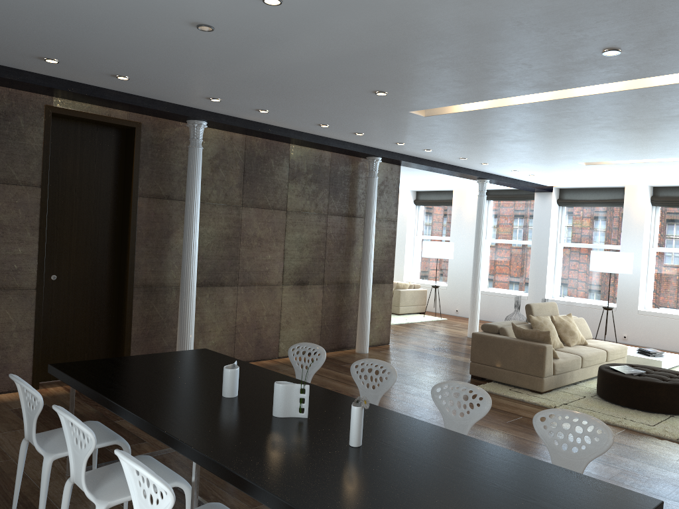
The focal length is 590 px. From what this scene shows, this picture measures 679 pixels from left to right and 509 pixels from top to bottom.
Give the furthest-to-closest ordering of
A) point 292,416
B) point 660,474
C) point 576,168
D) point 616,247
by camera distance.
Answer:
point 616,247 > point 576,168 > point 660,474 > point 292,416

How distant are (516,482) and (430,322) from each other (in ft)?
33.4

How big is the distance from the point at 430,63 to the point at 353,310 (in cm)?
515

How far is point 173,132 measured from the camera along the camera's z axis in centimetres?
669

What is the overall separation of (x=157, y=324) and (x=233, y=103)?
2.63 meters

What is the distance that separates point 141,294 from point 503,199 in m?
9.13

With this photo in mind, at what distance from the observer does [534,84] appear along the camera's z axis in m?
4.67

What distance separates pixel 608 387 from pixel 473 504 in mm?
5123

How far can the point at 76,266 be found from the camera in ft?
20.5

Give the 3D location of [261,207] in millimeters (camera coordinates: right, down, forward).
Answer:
(-1008, -605, 7605)

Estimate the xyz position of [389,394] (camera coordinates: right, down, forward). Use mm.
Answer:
(549, 1539, 6452)

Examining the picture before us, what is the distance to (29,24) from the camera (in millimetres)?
3968

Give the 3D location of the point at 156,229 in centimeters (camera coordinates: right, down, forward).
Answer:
(-206, -28, 661)

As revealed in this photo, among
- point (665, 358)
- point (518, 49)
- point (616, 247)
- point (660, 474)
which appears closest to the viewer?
point (518, 49)

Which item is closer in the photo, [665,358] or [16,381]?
[16,381]

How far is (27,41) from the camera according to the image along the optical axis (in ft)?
14.2

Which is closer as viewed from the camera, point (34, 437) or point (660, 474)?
point (34, 437)

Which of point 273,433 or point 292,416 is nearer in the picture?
point 273,433

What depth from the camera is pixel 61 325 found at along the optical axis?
20.3ft

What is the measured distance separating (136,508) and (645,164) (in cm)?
830

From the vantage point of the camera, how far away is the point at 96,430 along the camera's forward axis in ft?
11.5

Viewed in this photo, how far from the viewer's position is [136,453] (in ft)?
14.3

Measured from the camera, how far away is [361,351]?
8.68 metres
